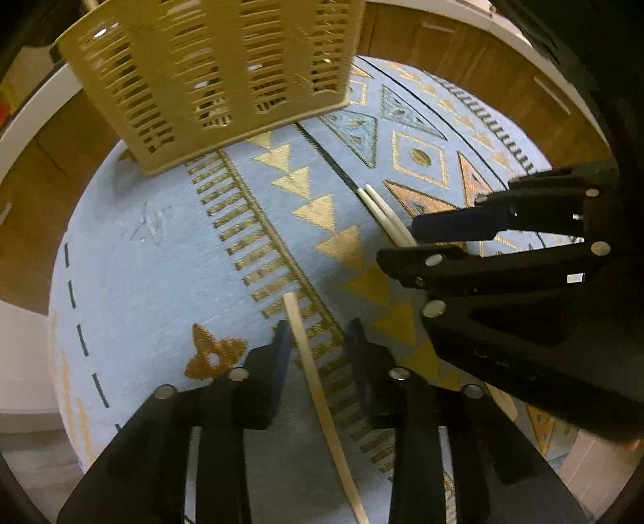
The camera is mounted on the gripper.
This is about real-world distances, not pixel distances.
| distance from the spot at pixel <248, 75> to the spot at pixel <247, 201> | 84mm |
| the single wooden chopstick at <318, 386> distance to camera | 119mm |
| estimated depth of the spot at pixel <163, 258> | 134mm |
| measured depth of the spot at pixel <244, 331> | 125mm |
